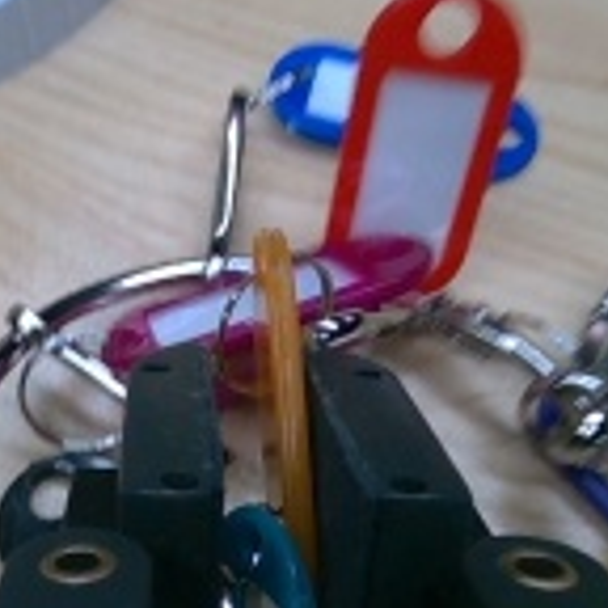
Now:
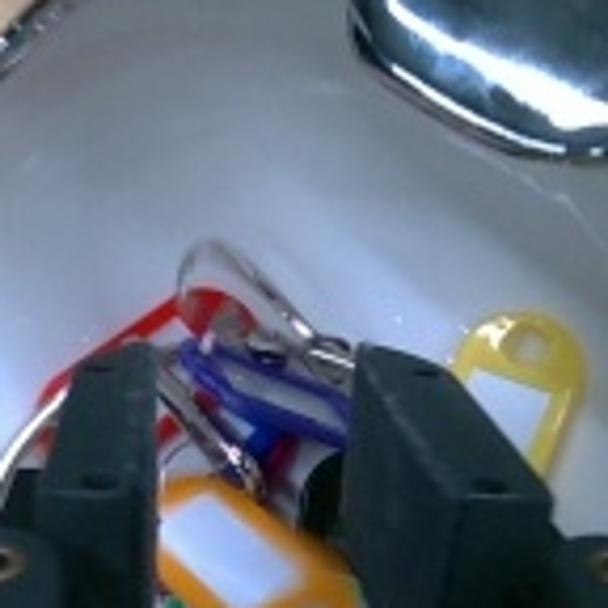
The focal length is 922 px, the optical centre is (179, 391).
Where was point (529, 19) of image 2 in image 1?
out of view
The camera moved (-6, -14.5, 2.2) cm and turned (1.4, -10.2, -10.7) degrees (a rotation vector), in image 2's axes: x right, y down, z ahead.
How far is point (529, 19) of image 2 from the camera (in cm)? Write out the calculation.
Same point in image 1: out of view, so can't triangulate
Estimated depth ≈ 8.9 cm
